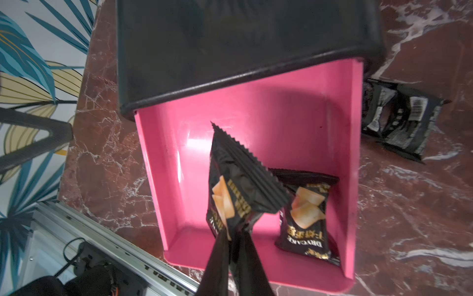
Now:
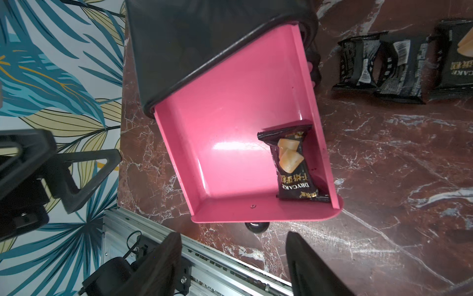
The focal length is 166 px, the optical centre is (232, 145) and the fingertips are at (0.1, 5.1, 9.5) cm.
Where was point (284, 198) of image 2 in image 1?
[284, 249]
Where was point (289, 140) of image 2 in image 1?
[312, 192]
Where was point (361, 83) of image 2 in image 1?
[368, 129]
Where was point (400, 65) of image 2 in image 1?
[412, 120]
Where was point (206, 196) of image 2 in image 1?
[185, 223]
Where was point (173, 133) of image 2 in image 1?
[156, 144]
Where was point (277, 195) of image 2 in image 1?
[276, 243]
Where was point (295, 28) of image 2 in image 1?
[358, 66]
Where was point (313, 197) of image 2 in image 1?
[323, 258]
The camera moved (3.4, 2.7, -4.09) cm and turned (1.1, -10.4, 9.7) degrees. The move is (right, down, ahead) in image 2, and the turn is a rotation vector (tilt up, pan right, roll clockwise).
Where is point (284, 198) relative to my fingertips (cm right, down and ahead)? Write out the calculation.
Match in image 1: (284, 249)
Lens distortion: small
With the camera's turn undone = (284, 249) rotated by (-1.1, 10.4, -9.7) degrees = (340, 249)
Disparity in x = 340 - 284 = 56 px
Pixels from centre = 340 - 232 = 108 px
Depth = (focal length · move right - pixels from centre · move ahead) / disparity = (166 · 3.4 - 108 · (-4.09)) / 56 = (564.4 - (-441.72)) / 56 = 1006.12 / 56 = 18.0 cm
Right of the camera ≈ 5.6 cm
Down from the camera ≈ 5.3 cm
Offset = (right, down, depth) - fingertips = (5.6, 5.3, 18.0) - (0.1, 5.1, 9.5) = (5.5, 0.2, 8.5) cm
Would the fingertips close on that exact spot? no
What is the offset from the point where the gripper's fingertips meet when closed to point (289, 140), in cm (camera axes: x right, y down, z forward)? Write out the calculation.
Match in image 1: (312, 192)
Lens distortion: small
With the camera's turn undone = (312, 192) rotated by (-1.1, 10.4, -9.7) degrees = (362, 183)
Disparity in x = 362 - 289 = 73 px
Pixels from centre = 362 - 232 = 130 px
Depth = (focal length · move right - pixels from centre · move ahead) / disparity = (166 · 3.4 - 130 · (-4.09)) / 73 = (564.4 - (-531.7)) / 73 = 1096.1 / 73 = 15.0 cm
Right of the camera = (x - centre x) · depth / focal length = (289 - 232) · 15.0 / 166 = 5.2 cm
Down from the camera = (y - centre y) · depth / focal length = (140 - 145) · 15.0 / 166 = -0.5 cm
Offset = (right, down, depth) - fingertips = (5.2, -0.5, 15.0) - (0.1, 5.1, 9.5) = (5.1, -5.6, 5.5) cm
Would the fingertips close on that exact spot? no
